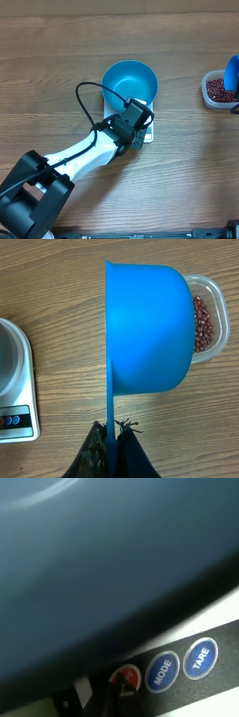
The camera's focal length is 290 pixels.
Measure point x=201, y=690 to the bowl at x=12, y=540, straight line. Use centimetres.
Answer: 8.8
How far off is the scale at x=234, y=691 from whoever took this picture, in centimetres?
Answer: 10.4
Tell me the distance from the viewpoint to the bowl at x=12, y=540. Use centimetres.
Answer: 10.6
Point x=36, y=659 is how far from the scale at x=234, y=691, in centimetres?
Answer: 7.2
Report the depth value at point x=36, y=659. Use centimetres.
Answer: 9.9
